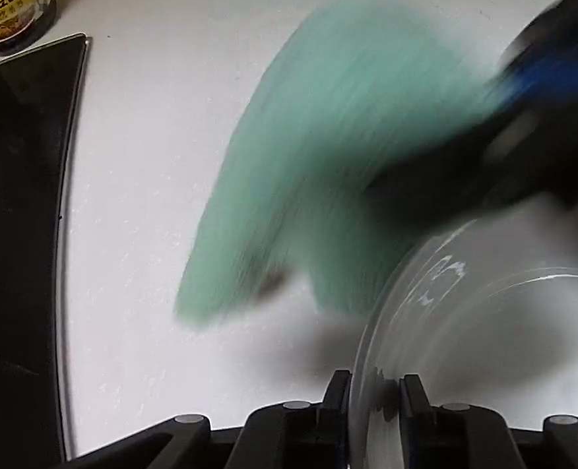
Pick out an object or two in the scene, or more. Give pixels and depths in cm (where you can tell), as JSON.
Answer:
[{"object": "clear glass bowl", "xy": [509, 354]}, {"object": "mint-green fluffy cloth", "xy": [324, 123]}, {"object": "white counter", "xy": [140, 156], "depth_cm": 28.8}]

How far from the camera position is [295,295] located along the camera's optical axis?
0.253 m

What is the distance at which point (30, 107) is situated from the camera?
12.08 inches

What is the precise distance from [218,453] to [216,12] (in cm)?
32.2

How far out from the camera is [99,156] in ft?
0.950

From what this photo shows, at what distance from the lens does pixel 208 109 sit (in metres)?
0.299

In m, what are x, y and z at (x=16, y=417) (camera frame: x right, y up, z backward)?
(-0.155, -0.093, -0.227)

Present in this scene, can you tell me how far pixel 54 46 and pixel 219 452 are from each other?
349mm

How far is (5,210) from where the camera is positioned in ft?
0.905

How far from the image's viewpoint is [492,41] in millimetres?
322

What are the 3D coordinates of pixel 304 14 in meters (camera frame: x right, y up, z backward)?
(0.006, 0.159, -0.332)

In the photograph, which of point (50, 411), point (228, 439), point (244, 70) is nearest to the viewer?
point (228, 439)

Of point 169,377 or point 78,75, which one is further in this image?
point 78,75

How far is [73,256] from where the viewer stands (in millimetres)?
265

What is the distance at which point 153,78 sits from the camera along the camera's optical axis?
31.2 cm

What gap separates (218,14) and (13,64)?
168 mm

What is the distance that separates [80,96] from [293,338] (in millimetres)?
219

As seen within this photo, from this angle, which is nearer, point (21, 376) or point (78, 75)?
point (21, 376)
